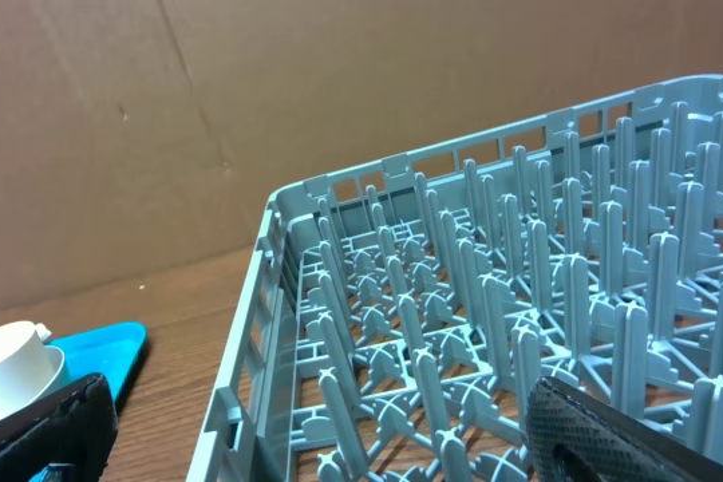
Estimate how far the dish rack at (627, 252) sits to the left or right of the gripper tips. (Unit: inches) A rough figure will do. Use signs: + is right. +10
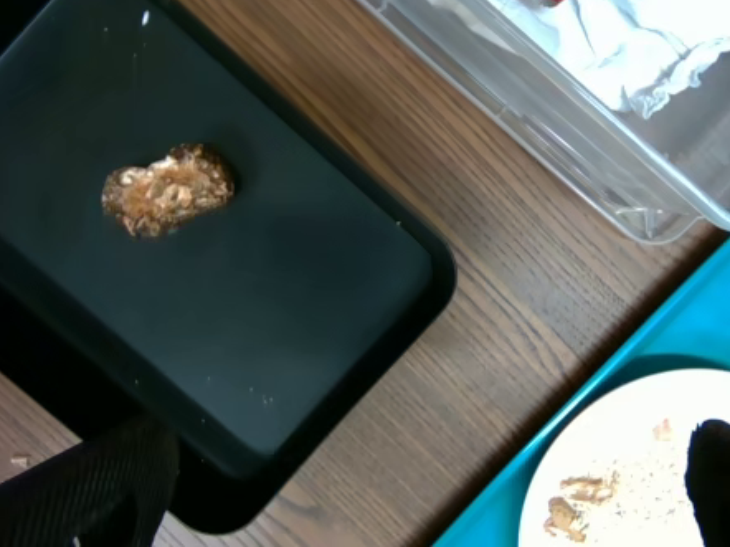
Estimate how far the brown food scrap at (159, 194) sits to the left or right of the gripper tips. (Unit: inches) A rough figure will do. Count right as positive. -6
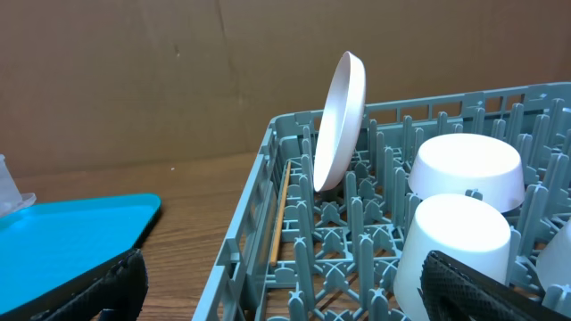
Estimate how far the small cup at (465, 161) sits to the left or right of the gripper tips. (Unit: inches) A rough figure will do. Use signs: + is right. +8
